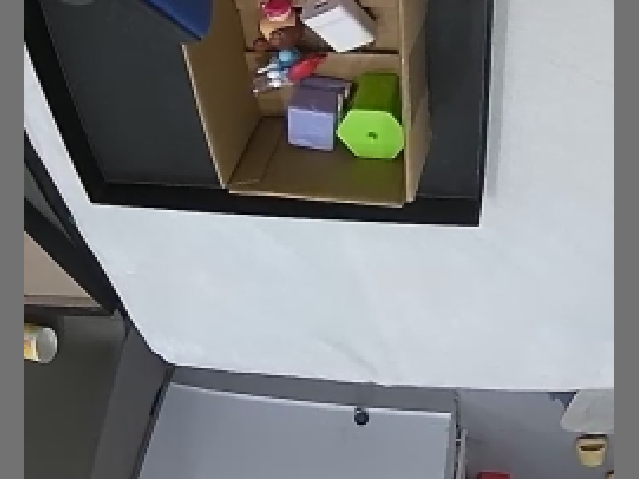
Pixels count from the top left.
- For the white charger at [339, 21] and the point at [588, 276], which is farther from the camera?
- The point at [588, 276].
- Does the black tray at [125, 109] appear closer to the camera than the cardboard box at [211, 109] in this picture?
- Nope.
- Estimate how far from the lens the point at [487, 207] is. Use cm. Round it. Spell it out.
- Fifty-seven centimetres.
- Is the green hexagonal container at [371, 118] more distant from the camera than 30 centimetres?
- Yep.
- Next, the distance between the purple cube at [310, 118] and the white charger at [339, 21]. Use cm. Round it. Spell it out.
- Eight centimetres.
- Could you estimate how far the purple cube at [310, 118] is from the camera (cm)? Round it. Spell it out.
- Forty-six centimetres.
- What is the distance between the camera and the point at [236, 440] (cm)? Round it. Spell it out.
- One hundred seventy-four centimetres.
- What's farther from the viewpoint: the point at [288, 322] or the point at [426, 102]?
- The point at [288, 322].
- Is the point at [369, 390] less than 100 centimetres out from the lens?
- Nope.
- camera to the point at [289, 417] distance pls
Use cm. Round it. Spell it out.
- One hundred seventy-seven centimetres.
